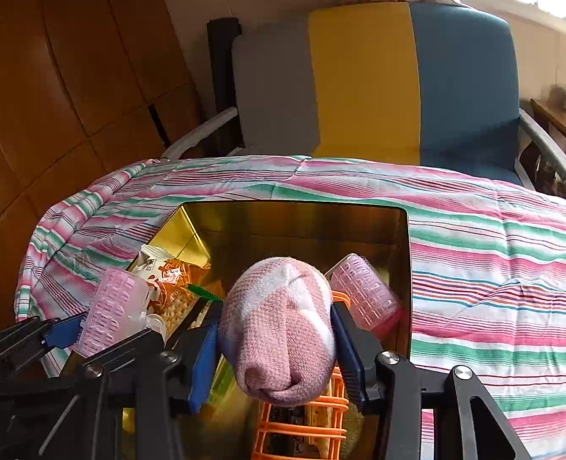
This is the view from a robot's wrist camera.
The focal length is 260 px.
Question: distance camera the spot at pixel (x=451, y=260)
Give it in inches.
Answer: 9.3 inches.

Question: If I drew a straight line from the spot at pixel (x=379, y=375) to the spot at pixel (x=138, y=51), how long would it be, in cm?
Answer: 157.4 centimeters.

